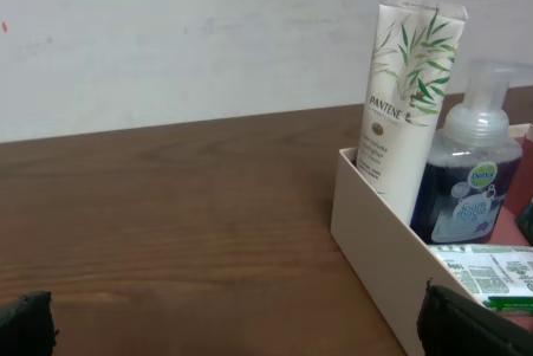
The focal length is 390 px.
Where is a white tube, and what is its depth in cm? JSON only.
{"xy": [421, 24], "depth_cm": 23.4}
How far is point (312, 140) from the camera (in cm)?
54.5
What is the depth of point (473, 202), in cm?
30.5
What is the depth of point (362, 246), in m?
0.304
